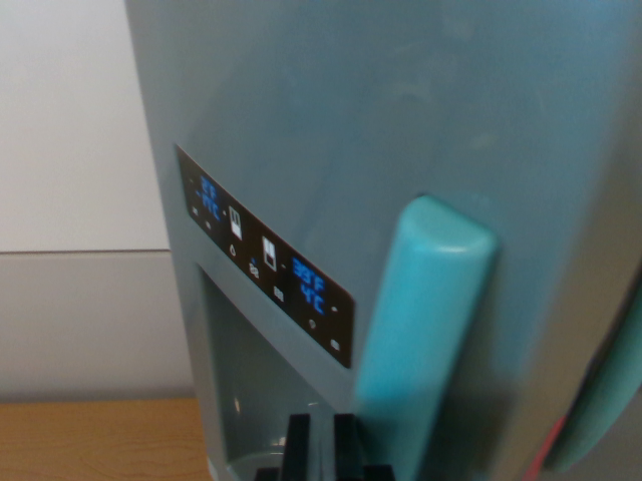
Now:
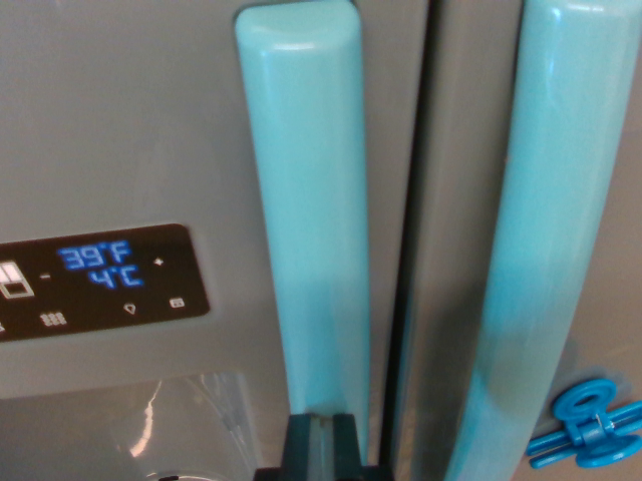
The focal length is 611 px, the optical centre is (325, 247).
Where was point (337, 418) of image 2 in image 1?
on the gripper
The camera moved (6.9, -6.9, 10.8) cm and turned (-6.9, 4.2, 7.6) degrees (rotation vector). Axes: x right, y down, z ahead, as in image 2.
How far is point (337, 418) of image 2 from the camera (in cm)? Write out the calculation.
Same point in image 1: it moves with the camera, so can't triangulate
Depth by eye: about 14.6 cm
